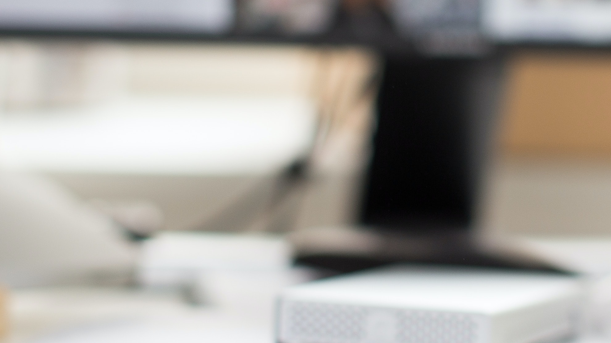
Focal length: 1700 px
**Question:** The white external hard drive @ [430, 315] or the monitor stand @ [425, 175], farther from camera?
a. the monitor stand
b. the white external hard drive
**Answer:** a. the monitor stand

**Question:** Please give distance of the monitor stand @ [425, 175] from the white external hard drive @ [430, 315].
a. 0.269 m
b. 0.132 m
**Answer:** a. 0.269 m

